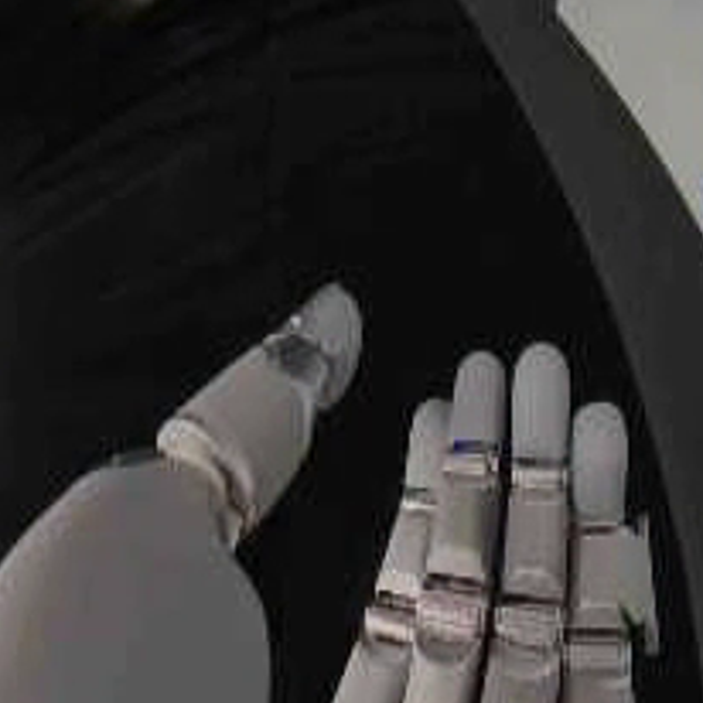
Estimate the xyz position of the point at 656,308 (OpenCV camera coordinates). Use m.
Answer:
(0.217, -0.035, 0.303)

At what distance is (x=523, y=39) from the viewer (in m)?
0.466

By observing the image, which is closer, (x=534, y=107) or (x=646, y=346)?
(x=646, y=346)

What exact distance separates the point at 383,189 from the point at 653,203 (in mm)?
596

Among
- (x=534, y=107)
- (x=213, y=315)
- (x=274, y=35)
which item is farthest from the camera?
(x=274, y=35)

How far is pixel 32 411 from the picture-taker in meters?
0.855

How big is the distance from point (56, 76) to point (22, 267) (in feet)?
1.627

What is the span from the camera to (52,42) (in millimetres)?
1123

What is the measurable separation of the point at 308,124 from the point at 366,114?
0.406ft

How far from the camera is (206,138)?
1.066m

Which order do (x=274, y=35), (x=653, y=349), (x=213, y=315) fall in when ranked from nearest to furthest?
(x=653, y=349) → (x=213, y=315) → (x=274, y=35)

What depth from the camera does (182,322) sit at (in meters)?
0.830

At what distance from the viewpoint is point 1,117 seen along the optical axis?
119.0cm

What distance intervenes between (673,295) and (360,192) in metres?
0.644

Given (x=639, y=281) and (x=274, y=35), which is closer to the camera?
(x=639, y=281)

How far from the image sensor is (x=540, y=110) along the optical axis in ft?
1.561

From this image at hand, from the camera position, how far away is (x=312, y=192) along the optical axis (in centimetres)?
89.4

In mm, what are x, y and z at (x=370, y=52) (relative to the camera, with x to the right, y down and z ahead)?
(53, -563, 1053)

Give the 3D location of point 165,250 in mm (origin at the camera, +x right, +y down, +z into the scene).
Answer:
(-377, -180, 930)

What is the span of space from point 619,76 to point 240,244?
70.9cm

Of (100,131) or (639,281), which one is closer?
(639,281)

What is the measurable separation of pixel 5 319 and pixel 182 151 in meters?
0.577

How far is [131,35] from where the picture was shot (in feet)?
3.924
